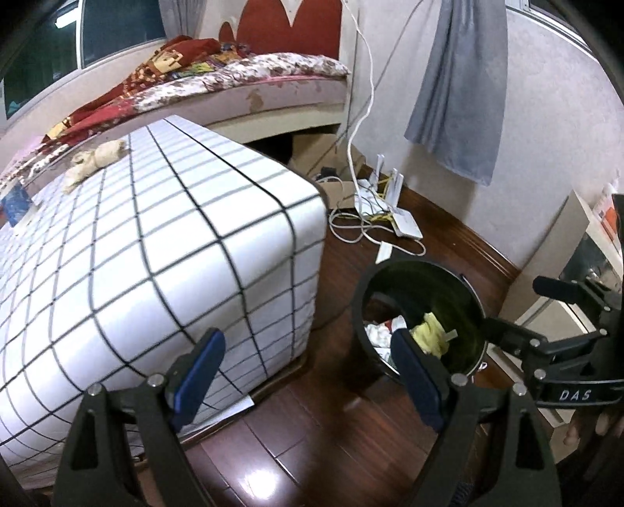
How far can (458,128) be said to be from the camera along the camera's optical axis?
45.6 centimetres

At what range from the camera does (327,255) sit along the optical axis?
0.729 meters

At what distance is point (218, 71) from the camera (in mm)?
507

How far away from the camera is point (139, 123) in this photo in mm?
419

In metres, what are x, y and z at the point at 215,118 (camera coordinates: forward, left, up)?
(0.565, 0.261, 0.430)

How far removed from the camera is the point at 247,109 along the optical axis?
610mm

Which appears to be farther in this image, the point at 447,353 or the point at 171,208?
the point at 447,353

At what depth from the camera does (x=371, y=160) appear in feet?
3.165

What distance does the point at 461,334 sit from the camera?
36.5cm

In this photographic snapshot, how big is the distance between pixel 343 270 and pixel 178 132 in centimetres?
54.9

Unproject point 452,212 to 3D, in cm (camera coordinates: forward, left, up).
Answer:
(77.0, -56.3, 20.4)

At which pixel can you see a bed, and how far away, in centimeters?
[249,74], 54.2 centimeters

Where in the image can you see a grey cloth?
(460,85)

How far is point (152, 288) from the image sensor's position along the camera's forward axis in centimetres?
11.4

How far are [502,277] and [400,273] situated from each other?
615 mm

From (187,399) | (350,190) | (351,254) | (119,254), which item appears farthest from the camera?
(350,190)

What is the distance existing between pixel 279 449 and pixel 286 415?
7.9 centimetres

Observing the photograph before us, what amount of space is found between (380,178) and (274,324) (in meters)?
0.921
